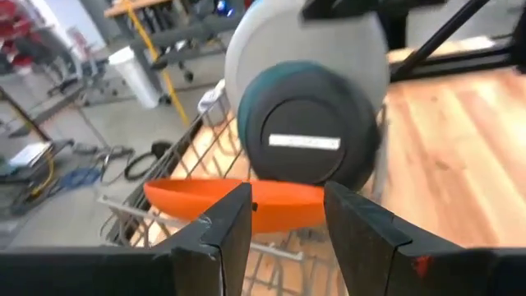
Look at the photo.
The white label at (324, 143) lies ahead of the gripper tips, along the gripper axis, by 0.23 meters.
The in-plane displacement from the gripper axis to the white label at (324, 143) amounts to 0.06 meters to the right and 0.05 meters down.
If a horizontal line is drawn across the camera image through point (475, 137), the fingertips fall below it.
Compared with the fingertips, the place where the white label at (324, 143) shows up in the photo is higher.
